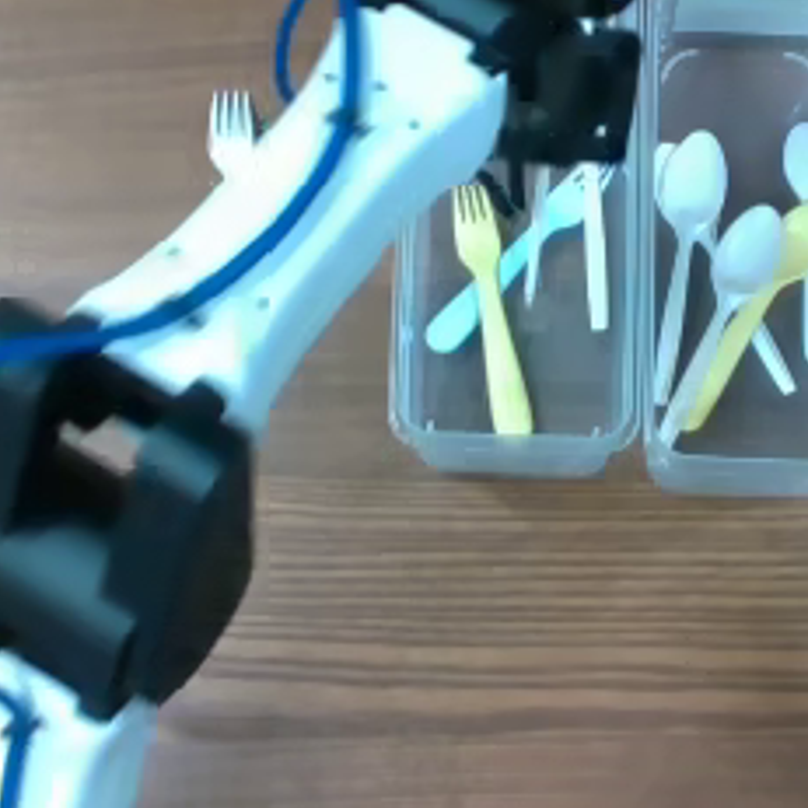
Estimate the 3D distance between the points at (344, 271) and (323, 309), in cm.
1.5
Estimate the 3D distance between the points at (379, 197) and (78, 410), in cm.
12.1
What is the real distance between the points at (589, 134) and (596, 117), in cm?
0.9
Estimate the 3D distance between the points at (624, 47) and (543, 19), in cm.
18.0
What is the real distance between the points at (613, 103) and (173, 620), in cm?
36.7
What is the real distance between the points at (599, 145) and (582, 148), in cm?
0.8
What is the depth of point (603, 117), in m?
0.755
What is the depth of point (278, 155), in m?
0.529
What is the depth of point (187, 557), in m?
0.471
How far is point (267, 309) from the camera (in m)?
0.500
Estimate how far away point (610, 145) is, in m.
0.755
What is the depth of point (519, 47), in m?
0.569
